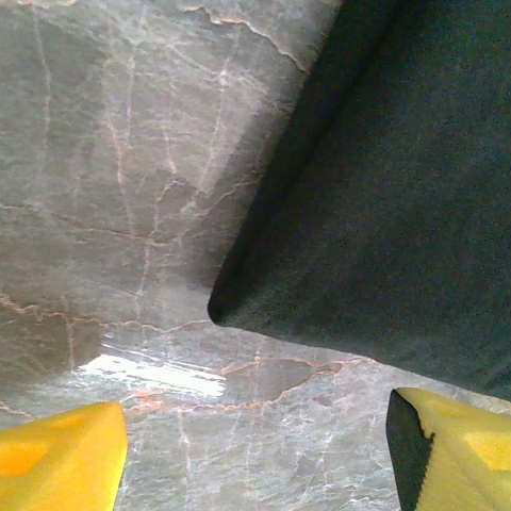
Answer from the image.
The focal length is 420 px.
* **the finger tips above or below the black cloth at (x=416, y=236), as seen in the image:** below
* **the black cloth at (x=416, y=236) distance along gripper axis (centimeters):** 5.4
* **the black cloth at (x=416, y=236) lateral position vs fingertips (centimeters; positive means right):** 5.1
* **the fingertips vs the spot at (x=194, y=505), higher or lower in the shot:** higher
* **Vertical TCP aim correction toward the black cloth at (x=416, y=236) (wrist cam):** up
